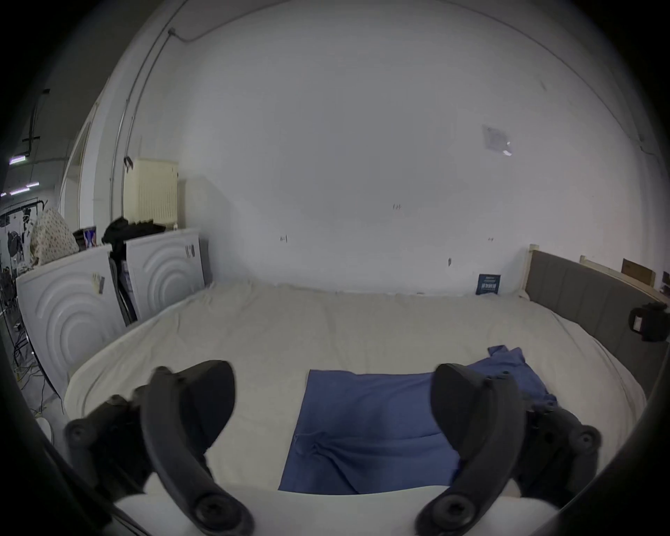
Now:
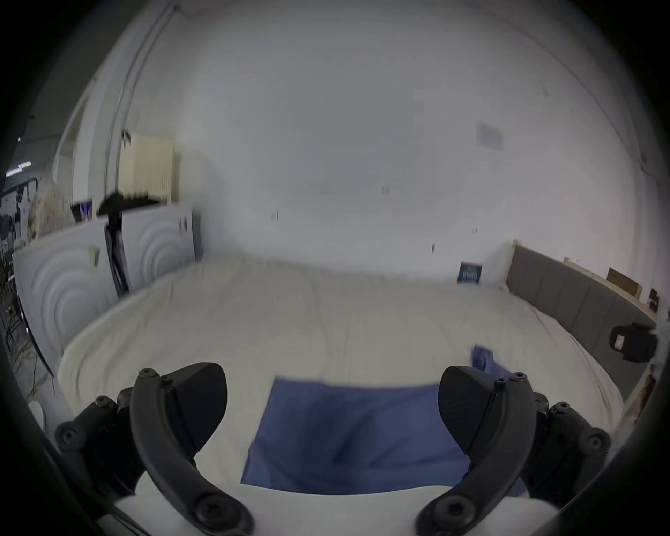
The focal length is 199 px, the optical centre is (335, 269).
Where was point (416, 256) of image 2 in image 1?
[432, 271]
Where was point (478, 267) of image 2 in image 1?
[497, 277]
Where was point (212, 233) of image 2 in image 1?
[221, 258]
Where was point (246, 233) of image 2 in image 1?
[255, 257]
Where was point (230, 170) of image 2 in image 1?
[236, 193]
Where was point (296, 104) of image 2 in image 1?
[297, 123]
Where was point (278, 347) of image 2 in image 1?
[294, 383]
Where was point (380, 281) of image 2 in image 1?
[397, 301]
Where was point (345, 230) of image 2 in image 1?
[357, 249]
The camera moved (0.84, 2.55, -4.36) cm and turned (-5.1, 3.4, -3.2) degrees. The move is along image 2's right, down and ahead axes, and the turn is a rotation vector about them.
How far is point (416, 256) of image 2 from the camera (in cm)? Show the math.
In image 1: (432, 271)
Lens distortion: too large to triangulate
Estimated depth ≈ 114.1 cm
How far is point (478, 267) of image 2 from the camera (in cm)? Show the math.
In image 1: (497, 277)
Lens distortion: too large to triangulate
Estimated depth ≈ 110.5 cm
